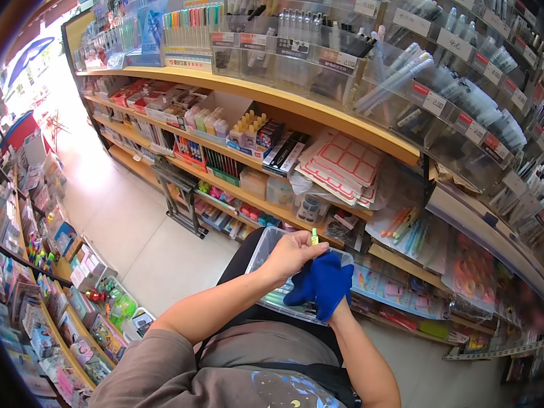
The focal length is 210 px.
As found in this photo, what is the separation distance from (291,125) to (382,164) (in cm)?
26.8

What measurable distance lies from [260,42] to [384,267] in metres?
0.750

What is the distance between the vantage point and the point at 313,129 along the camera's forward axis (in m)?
0.529

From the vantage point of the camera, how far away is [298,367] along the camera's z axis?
0.282 metres

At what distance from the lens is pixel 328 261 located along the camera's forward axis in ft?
1.102

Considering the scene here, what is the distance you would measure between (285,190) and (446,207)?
0.426 meters

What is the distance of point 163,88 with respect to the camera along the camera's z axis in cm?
68.0

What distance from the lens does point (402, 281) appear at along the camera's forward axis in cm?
61.4

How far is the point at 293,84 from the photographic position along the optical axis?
31.9cm

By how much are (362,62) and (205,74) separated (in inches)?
12.90

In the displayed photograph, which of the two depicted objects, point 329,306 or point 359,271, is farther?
point 359,271

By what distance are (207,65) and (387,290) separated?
836mm

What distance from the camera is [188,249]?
3.778 feet

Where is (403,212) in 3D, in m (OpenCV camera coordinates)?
(0.346, 0.023, 0.475)

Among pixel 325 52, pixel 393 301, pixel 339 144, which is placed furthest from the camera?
pixel 393 301

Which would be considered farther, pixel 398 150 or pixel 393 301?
pixel 393 301

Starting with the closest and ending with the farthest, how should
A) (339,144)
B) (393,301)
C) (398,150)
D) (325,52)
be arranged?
1. (325,52)
2. (398,150)
3. (339,144)
4. (393,301)

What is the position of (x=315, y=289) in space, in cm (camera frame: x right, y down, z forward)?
(7.0, 14.2, 32.3)

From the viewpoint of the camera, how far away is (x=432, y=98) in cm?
19.7

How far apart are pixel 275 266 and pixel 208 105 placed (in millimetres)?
528

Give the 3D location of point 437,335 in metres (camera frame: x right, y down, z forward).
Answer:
(0.903, 0.749, 0.711)

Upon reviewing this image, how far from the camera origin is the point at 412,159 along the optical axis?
27.2 centimetres

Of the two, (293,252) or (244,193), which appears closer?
(293,252)
